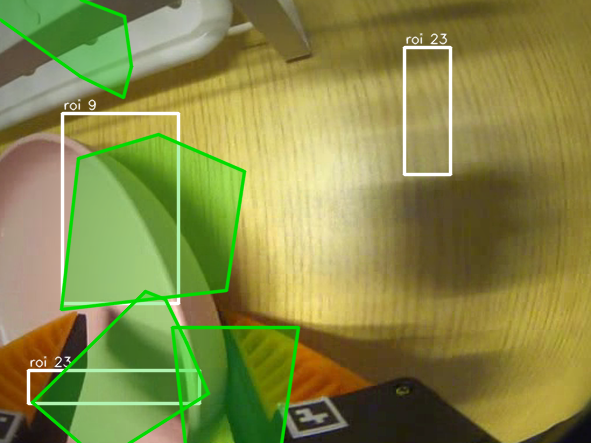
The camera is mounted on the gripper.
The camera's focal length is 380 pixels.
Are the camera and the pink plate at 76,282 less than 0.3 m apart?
yes

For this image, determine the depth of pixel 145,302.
0.14 m

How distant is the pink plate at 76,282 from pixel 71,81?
0.11 m

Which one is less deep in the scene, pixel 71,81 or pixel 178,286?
pixel 178,286

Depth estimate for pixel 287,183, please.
0.14 m

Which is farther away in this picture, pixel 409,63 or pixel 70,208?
pixel 70,208

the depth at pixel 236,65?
0.15 m

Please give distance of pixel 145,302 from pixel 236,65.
0.12 m

